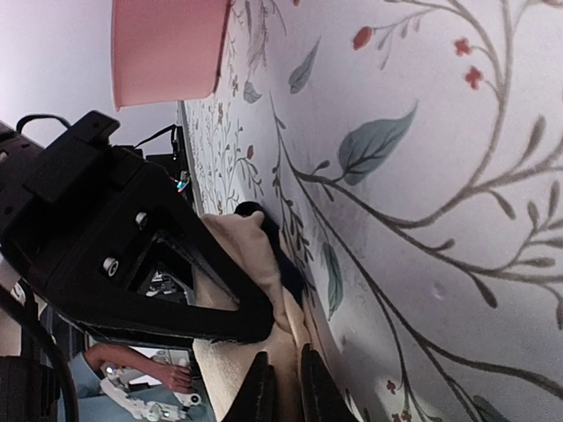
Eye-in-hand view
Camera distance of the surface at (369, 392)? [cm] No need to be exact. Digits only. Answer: 8
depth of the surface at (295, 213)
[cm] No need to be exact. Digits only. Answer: 12
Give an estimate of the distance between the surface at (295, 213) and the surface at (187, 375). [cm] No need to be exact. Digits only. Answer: 89
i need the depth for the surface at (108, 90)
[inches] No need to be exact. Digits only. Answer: 21
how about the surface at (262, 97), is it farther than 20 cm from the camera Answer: No.
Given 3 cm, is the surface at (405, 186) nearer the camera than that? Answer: No.
